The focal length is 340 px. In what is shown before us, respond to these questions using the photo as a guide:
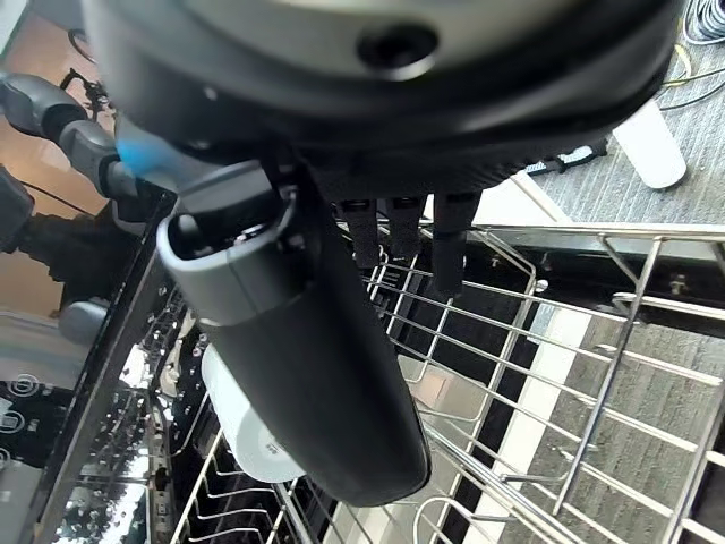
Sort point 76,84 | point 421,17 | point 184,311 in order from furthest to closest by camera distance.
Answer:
point 184,311 → point 76,84 → point 421,17

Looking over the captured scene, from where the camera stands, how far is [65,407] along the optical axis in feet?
0.75

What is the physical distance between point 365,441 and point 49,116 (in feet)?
0.83

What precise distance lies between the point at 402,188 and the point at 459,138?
2.6 centimetres

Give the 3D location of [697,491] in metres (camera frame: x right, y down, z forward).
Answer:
(0.132, 0.081, 0.130)

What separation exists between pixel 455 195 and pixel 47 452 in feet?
0.99

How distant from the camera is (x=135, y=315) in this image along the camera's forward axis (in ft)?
0.79

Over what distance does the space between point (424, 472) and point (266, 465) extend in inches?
6.31

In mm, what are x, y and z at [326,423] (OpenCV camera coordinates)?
(-7, 29, 70)

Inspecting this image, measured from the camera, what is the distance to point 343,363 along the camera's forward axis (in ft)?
0.22

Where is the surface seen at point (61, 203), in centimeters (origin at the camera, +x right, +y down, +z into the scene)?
(-18.5, -5.0, 21.2)

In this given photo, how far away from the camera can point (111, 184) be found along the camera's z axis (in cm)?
22.4

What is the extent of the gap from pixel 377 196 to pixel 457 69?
0.138 ft

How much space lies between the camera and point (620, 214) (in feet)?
2.36

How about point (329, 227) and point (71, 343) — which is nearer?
point (329, 227)

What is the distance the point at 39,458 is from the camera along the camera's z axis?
223mm

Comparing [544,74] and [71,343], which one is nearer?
[544,74]

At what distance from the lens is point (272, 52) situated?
4.4cm

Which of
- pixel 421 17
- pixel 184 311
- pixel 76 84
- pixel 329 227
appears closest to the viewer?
pixel 421 17

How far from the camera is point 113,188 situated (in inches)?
8.89

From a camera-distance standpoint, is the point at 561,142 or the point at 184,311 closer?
the point at 561,142

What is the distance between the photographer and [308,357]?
0.06 m

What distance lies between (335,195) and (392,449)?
2.46 inches
